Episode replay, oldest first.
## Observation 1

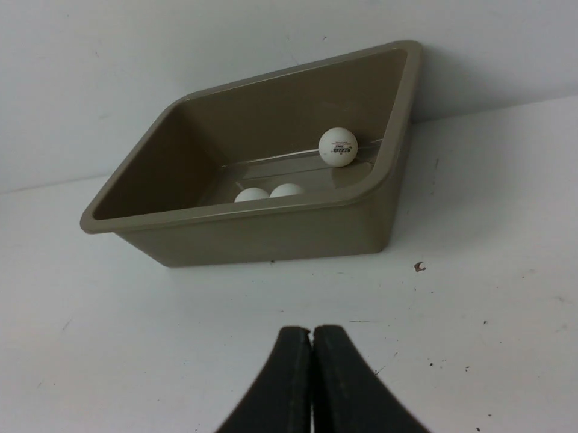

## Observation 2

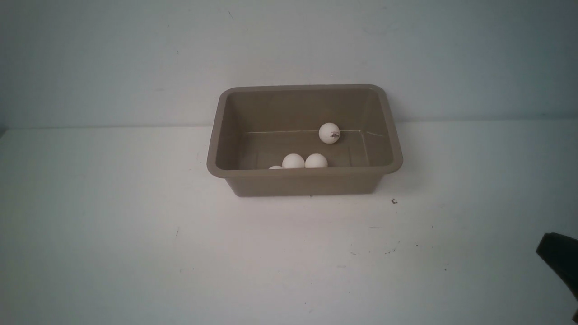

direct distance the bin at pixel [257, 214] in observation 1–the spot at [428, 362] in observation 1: 16.0 cm
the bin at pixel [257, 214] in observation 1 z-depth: 40.7 cm
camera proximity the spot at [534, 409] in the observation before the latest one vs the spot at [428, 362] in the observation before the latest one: the spot at [534, 409] in the observation before the latest one
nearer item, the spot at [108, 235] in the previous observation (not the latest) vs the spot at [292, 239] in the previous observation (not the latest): the spot at [292, 239] in the previous observation (not the latest)
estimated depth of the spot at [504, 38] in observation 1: 49.6 cm
